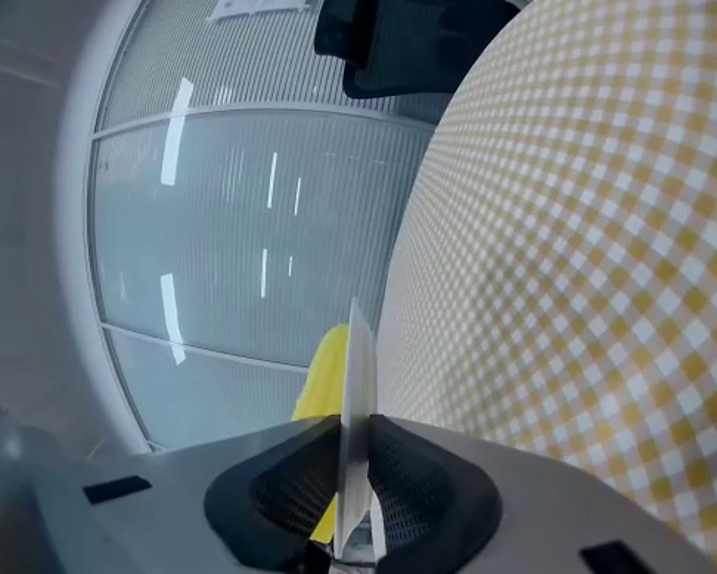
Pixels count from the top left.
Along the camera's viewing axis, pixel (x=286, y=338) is 36.4 in out.
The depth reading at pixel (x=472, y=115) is 10.6 in.
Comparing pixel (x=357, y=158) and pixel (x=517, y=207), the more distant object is pixel (x=357, y=158).
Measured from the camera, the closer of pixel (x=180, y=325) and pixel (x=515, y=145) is pixel (x=515, y=145).
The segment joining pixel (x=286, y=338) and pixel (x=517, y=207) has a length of 36.4 in.
